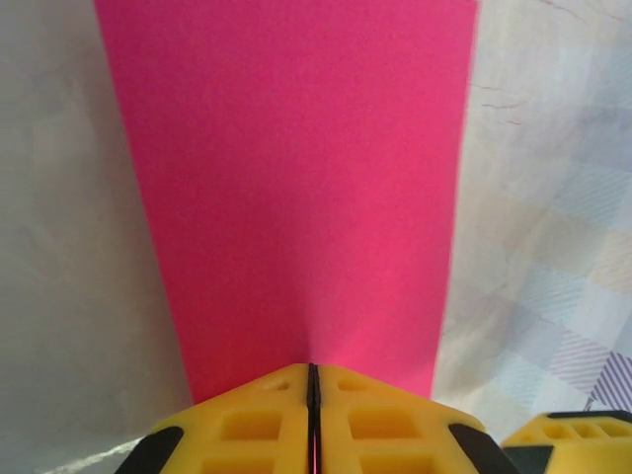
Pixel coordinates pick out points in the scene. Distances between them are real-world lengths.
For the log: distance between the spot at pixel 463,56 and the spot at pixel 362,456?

around 95 millimeters

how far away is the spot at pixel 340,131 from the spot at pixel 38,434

around 78 millimeters

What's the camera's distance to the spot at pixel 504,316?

around 198 millimeters

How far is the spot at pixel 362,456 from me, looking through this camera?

around 58 millimeters

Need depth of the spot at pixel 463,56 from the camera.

around 99 millimeters

